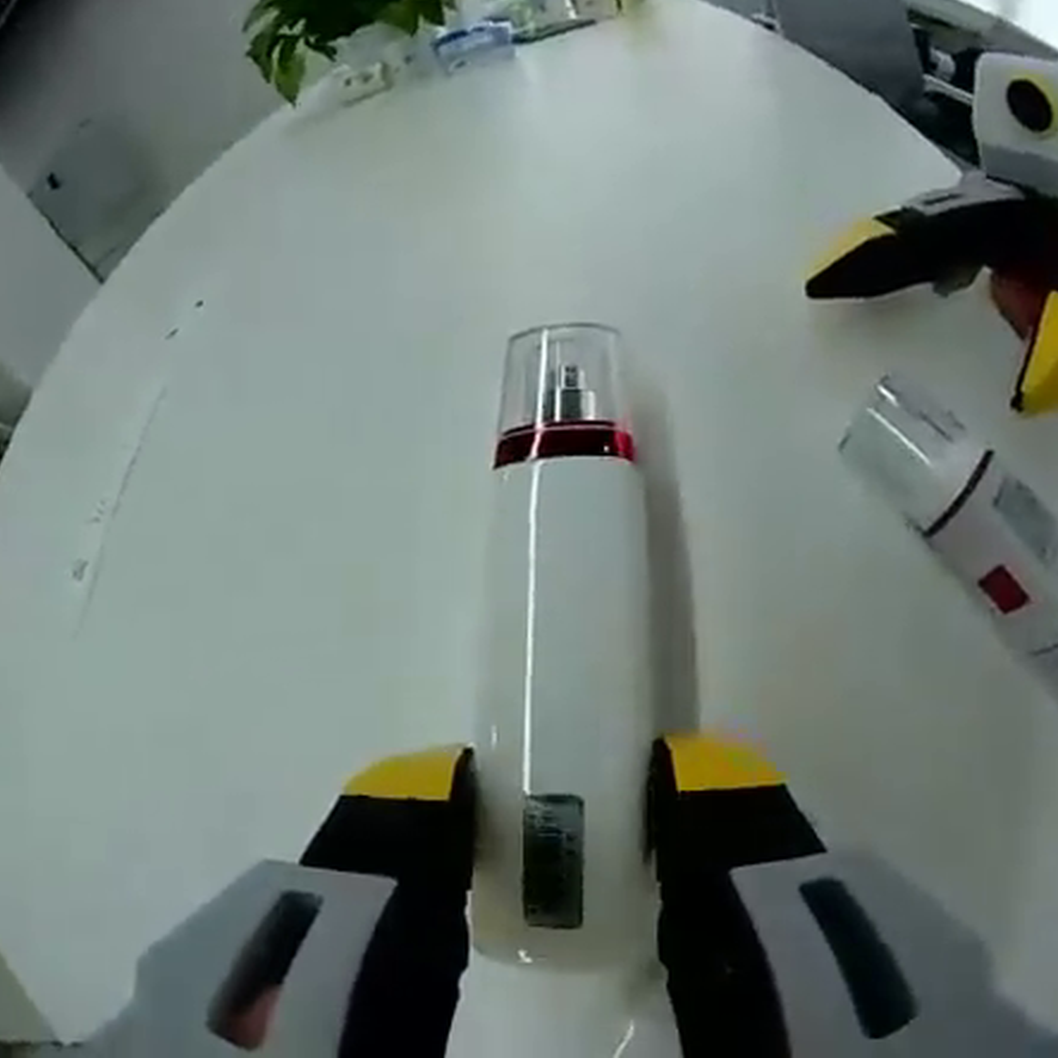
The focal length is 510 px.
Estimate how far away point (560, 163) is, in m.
0.267
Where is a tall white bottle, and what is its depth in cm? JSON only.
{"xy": [562, 896], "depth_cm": 7.8}
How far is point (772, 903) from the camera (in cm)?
4.8
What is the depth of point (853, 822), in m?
0.101
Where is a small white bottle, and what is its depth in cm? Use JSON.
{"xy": [975, 514], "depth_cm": 10.0}
